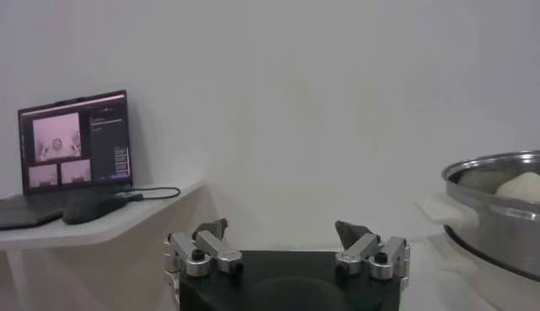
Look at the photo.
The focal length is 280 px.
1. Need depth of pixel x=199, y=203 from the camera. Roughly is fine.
Approximately 74 centimeters.
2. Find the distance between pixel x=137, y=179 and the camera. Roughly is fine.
Approximately 77 centimeters.
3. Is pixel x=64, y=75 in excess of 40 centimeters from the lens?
Yes.
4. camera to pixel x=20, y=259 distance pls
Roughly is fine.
Approximately 87 centimeters.
